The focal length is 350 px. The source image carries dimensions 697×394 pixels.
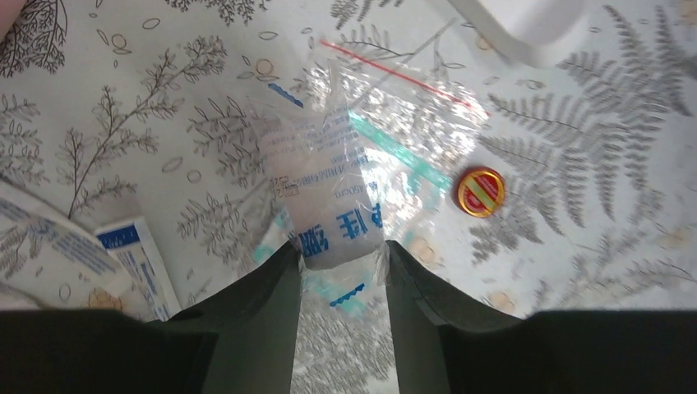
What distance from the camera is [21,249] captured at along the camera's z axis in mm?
170

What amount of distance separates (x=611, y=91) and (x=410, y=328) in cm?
18.1

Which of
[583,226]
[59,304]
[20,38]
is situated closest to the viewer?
[20,38]

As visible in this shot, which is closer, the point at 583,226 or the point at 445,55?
the point at 445,55

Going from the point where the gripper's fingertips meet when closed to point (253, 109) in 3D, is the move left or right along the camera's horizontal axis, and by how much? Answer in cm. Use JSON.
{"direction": "left", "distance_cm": 4.4}

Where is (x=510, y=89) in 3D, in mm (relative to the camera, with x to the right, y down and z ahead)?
(81, -57, 178)

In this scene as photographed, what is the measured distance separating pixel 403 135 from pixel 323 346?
124mm

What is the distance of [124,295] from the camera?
0.588 ft

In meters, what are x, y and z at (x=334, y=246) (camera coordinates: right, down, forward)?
(-0.007, 0.019, 0.150)

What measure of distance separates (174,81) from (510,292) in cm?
20.7

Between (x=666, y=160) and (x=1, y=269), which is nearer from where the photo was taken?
(x=1, y=269)

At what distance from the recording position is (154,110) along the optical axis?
0.536 ft

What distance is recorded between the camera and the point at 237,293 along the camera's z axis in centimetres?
8.7

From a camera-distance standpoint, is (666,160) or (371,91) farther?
(666,160)

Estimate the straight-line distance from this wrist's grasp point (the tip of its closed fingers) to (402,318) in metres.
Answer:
0.058

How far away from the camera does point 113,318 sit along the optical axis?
33 millimetres

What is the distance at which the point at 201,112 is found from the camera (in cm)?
16.6

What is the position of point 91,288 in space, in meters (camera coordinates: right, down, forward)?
(-0.132, 0.045, 0.178)

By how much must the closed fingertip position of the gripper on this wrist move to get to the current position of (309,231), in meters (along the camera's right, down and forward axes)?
(-0.015, -0.006, 0.001)

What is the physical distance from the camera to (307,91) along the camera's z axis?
0.169 meters

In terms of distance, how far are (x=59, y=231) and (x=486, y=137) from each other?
21.4 cm

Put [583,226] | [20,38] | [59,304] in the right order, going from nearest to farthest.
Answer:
[20,38]
[59,304]
[583,226]

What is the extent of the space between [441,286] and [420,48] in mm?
123

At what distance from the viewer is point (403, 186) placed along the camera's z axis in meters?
0.183

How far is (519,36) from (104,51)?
0.603 ft

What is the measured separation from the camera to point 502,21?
0.152m

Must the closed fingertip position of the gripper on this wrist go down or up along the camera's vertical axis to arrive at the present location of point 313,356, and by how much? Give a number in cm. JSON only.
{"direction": "down", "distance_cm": 6.9}
